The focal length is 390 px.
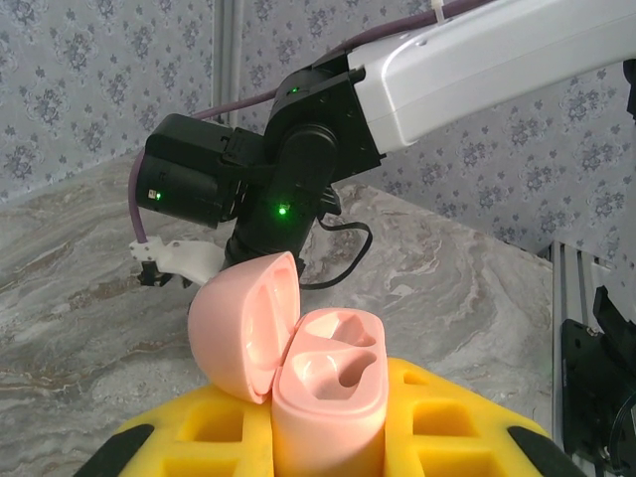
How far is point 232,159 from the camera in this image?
25.8 centimetres

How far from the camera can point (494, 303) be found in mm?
545

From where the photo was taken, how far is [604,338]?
1.404 ft

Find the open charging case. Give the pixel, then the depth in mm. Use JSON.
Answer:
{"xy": [330, 383], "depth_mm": 76}

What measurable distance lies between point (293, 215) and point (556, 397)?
15.24 inches

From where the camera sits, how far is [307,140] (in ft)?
0.739

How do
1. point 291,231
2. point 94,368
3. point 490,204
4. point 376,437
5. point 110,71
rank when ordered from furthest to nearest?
1. point 490,204
2. point 110,71
3. point 94,368
4. point 291,231
5. point 376,437

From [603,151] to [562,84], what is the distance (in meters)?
0.125

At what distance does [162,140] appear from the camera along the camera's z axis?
25.3 centimetres

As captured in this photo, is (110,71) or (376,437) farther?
(110,71)

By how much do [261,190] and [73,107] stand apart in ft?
1.568

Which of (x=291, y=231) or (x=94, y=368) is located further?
(x=94, y=368)

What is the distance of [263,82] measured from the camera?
0.816m

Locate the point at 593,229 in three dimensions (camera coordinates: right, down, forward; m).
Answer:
(0.471, -0.017, 0.672)

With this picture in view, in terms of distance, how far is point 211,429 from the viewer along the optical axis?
69 millimetres

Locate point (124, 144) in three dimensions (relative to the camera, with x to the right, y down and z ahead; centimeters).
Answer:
(-35.1, -16.7, 68.6)

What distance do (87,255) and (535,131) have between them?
68.7 centimetres

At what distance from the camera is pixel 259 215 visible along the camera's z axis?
0.279 meters
